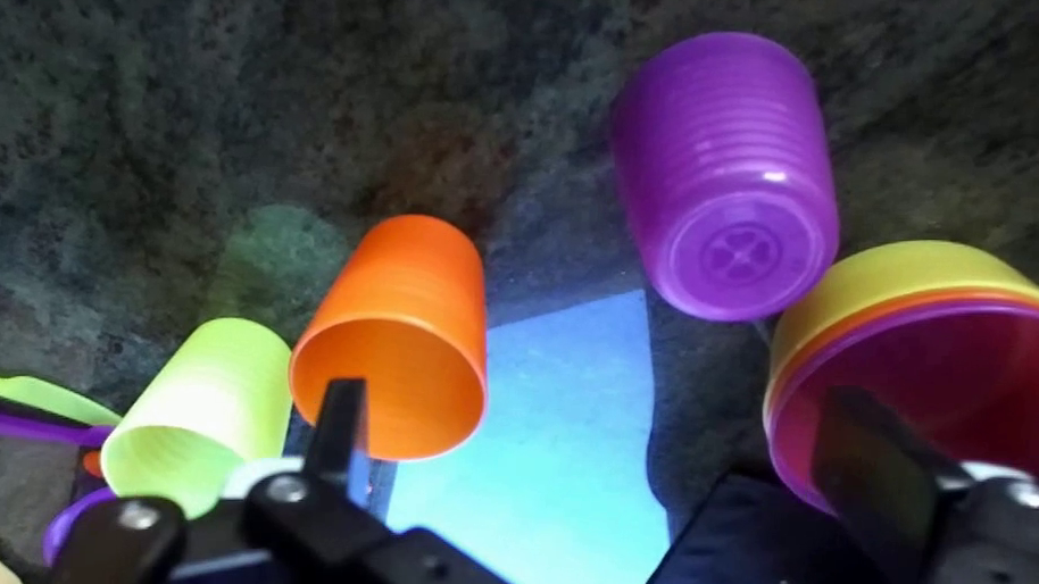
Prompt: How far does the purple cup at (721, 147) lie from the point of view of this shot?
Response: about 24.6 centimetres

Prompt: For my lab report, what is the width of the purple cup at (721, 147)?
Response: about 6.6 centimetres

